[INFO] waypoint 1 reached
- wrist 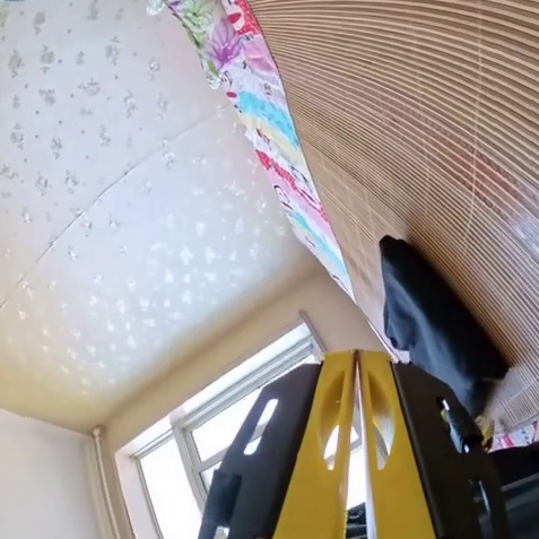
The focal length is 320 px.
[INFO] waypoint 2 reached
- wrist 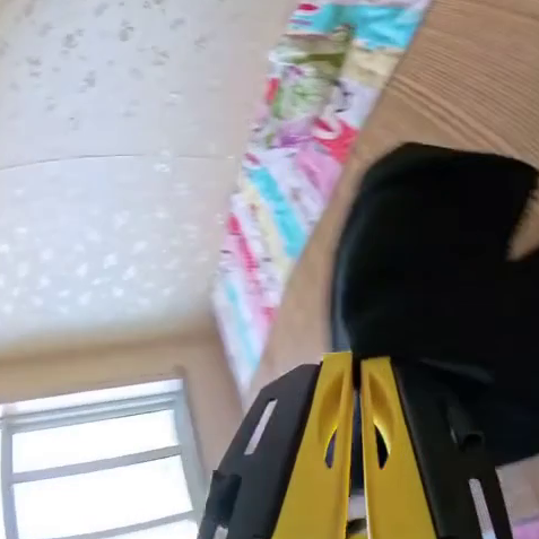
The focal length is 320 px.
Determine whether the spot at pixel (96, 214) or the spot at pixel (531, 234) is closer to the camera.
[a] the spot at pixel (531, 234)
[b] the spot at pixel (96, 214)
a
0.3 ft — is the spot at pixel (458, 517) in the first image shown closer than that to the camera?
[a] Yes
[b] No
a
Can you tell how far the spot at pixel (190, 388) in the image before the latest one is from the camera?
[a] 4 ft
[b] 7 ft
b
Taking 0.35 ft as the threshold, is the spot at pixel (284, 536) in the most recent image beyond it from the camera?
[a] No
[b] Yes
a
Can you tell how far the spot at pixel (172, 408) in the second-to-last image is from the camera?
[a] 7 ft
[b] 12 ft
a
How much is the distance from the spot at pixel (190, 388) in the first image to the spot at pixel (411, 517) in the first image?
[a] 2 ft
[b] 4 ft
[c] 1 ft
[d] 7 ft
d
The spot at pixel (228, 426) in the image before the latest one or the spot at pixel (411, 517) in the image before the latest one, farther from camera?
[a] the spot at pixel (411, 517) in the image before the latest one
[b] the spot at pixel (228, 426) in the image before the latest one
b
